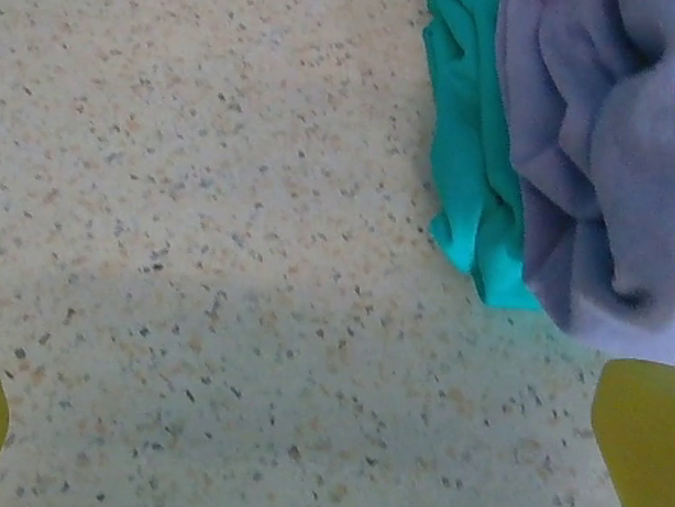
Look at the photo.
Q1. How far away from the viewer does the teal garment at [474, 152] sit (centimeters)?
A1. It's about 17.3 cm away.

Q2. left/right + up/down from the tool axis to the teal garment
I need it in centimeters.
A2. Move 5.2 cm right and 0.0 cm up.

